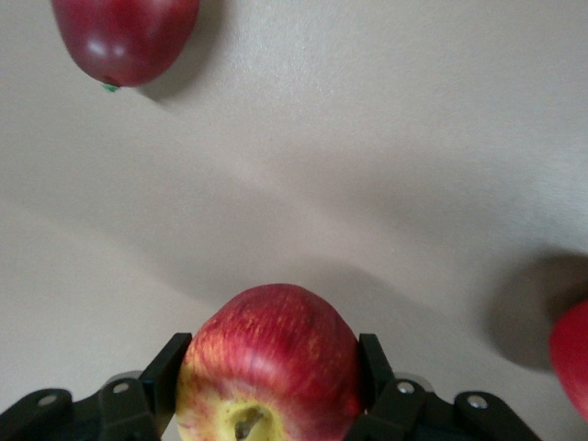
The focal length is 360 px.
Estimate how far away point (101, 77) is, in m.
0.18
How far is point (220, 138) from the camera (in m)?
0.22
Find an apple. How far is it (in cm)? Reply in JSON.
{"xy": [270, 371], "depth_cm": 11.0}
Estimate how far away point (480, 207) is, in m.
0.20
